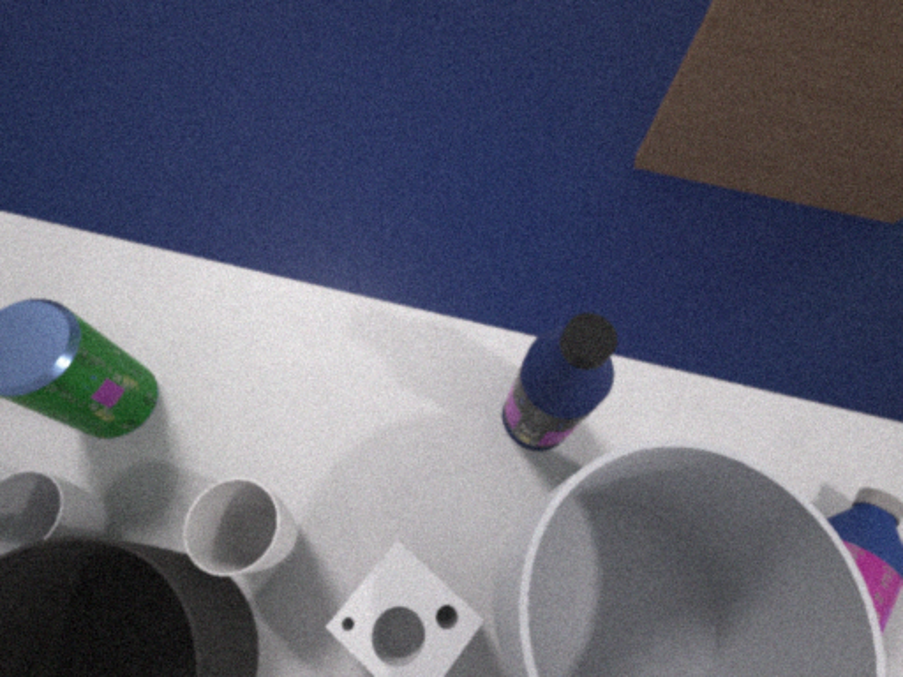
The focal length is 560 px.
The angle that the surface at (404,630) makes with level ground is 0 deg.
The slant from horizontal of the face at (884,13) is 90 deg.
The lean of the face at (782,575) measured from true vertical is 1 deg.
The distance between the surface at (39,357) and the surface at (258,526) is 18.6 centimetres.
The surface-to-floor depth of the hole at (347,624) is 1.5 centimetres.
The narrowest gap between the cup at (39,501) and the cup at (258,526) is 8.4 centimetres.
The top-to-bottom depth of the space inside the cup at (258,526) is 8.4 centimetres.
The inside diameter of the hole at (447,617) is 1.4 centimetres.
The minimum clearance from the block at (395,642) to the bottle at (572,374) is 11.9 centimetres.
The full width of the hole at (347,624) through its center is 0.8 centimetres.
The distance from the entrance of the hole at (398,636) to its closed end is 4.2 centimetres.
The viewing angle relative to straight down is 23 deg.
